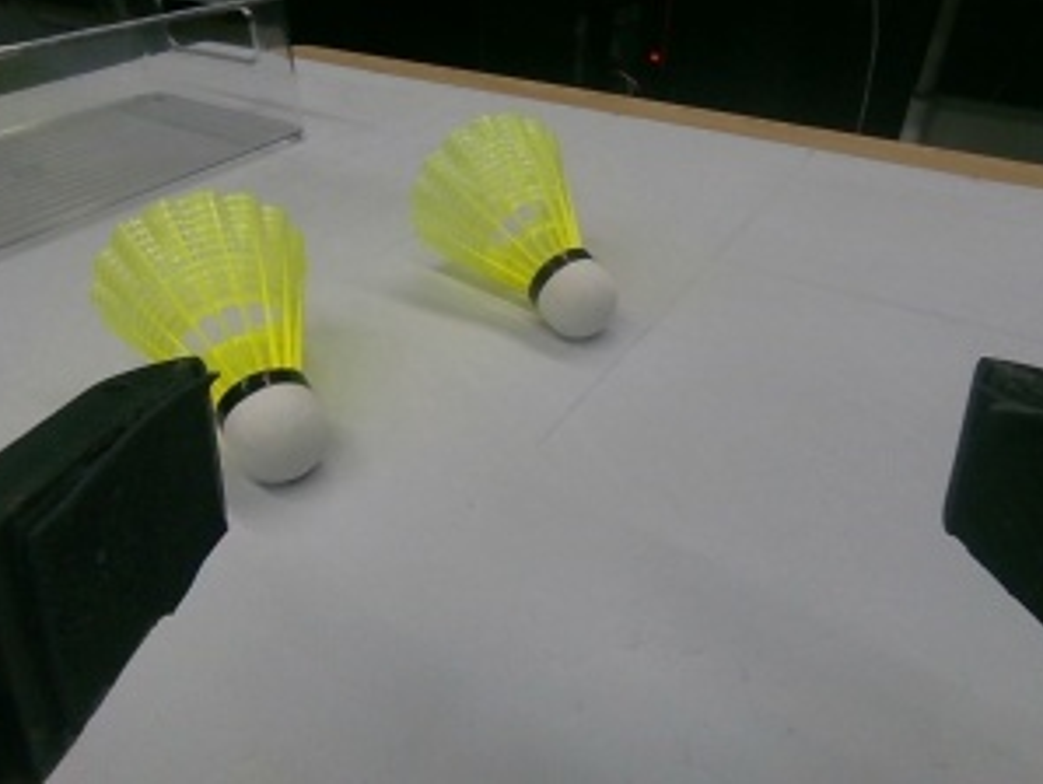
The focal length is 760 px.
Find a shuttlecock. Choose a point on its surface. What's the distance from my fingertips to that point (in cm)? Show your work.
Where the fingertips would meet: at (580, 407), depth ≈ 11.2 cm
Shuttlecock: at (491, 197), depth ≈ 26.1 cm
Forward = object depth - fingertip depth = 26.1 - 11.2 = 14.9 cm
Right of the fingertips ≈ -1.9 cm
Down from the fingertips ≈ -6.3 cm
Distance = sqrt(forward^2 + right^2 + down^2) = sqrt(14.9^2 + (-1.9)^2 + (-6.3)^2) = 16.3 cm
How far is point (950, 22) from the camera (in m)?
1.352
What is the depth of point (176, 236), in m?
0.215
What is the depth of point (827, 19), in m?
1.456
